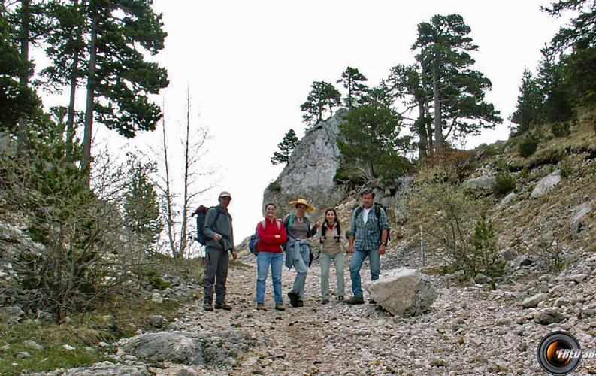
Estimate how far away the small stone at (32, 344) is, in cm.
513.7
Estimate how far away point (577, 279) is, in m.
7.336
